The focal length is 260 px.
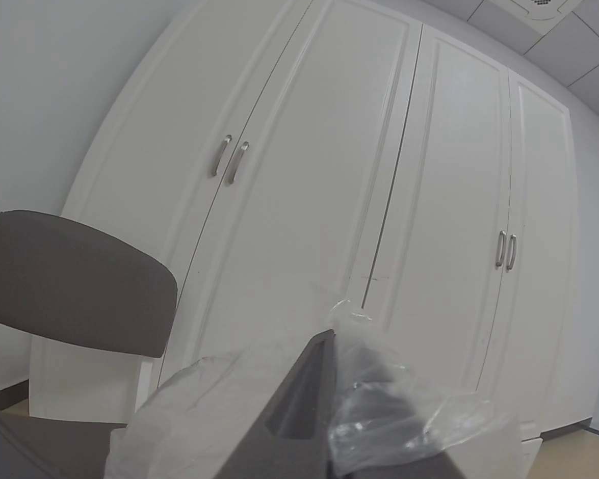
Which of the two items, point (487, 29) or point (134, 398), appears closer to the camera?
point (134, 398)

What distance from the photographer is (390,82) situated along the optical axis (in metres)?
0.651

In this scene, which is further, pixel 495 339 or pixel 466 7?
pixel 466 7

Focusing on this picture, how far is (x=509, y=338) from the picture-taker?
0.610 m

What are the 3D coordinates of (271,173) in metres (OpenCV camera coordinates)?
(-0.067, -0.153, 0.609)

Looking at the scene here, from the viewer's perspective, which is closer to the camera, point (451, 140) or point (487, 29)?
point (451, 140)

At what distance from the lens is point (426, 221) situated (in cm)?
62.1

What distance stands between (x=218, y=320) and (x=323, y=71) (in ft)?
2.259

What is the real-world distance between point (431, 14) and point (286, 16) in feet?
5.073

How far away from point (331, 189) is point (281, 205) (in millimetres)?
124

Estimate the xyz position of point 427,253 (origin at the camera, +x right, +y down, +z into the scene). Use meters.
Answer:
(0.317, 0.040, 0.615)

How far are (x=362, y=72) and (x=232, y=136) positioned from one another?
1.356 feet

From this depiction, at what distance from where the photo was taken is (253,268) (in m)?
0.590

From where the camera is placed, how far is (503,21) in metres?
1.199

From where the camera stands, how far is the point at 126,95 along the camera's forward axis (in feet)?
1.984

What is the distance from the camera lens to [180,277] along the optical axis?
1.895ft

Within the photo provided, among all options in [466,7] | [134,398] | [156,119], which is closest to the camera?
[134,398]

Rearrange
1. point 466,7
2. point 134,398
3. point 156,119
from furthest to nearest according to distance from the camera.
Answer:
point 466,7
point 156,119
point 134,398

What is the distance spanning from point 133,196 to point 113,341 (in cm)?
32.9

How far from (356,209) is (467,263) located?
1.120ft

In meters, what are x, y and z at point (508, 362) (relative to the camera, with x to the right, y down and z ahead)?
(0.590, 0.386, 0.604)

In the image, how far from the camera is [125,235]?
0.577m

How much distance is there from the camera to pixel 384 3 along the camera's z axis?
129.9cm
